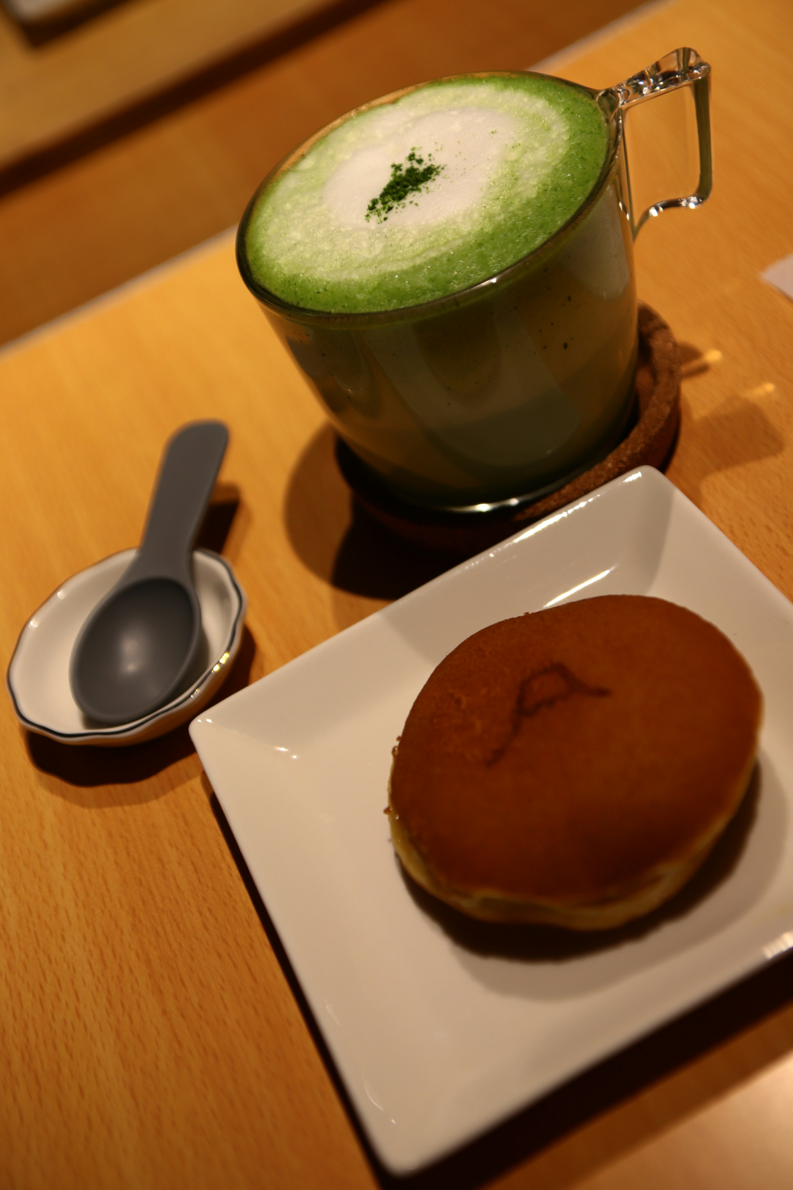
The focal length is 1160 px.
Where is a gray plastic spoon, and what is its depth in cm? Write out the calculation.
Location: (152, 593)
Edge pixels: (109, 724), (209, 421)
Apparent size = √((209 − 109)² + (724 − 421)²) = 319 px
Actual size ≈ 8.9 cm
Distance = focal length × actual size ÷ apparent size = 1160 × 8.9 ÷ 319 = 32.4 cm
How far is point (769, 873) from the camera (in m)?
0.234
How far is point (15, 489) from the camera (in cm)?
39.6
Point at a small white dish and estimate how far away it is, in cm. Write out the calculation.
Location: (61, 636)
Edge pixels: (11, 693), (244, 607)
Apparent size = √((244 − 11)² + (693 − 607)²) = 248 px
Actual size ≈ 7.0 cm
Distance = focal length × actual size ÷ apparent size = 1160 × 7.0 ÷ 248 = 32.7 cm
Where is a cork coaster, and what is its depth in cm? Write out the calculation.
Location: (515, 519)
Edge pixels: (391, 531), (679, 393)
Apparent size = √((679 − 391)² + (531 − 393)²) = 319 px
Actual size ≈ 8.6 cm
Distance = focal length × actual size ÷ apparent size = 1160 × 8.6 ÷ 319 = 31.3 cm
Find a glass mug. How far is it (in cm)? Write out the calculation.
Location: (508, 331)
Edge pixels: (369, 467), (708, 135)
Apparent size = √((708 − 369)² + (467 − 135)²) = 474 px
Actual size ≈ 11.3 cm
Distance = focal length × actual size ÷ apparent size = 1160 × 11.3 ÷ 474 = 27.7 cm
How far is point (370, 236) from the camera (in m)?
0.270
